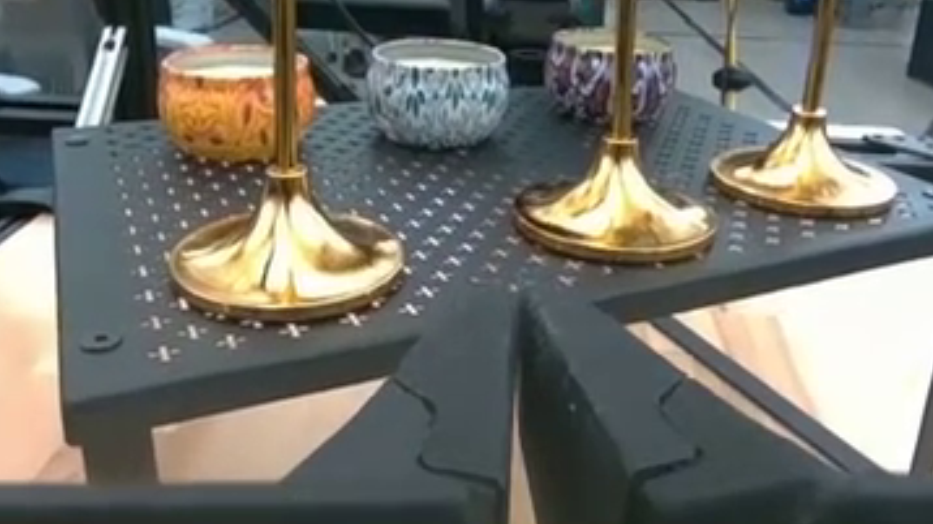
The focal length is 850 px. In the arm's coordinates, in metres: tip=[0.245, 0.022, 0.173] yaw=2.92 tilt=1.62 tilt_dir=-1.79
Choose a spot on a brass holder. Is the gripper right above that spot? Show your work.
Brass holder: pixel (290, 262)
Spot straight below the gripper: below the picture
Error right in the picture ≈ -0.048 m
Error up in the picture ≈ 0.109 m
Picture right, in the arm's axes = (cos(yaw), sin(yaw)) = (cos(2.92), sin(2.92)) = (-0.976, 0.220)
Picture up, in the arm's axes = (-sin(yaw), cos(yaw)) = (-0.220, -0.976)
Move = error right · picture right + error up · picture up = -0.048 · (-0.976, 0.220) + 0.109 · (-0.220, -0.976) = (0.023, -0.117) m
Target = tip + move = (0.245, 0.022) + (0.023, -0.117) = (0.268, -0.095) m
Length of the move = √(0.023² + (-0.117)²) = 0.119 m
Lined up (within 0.02 m)? 0.119 ≥ 0.02, so no
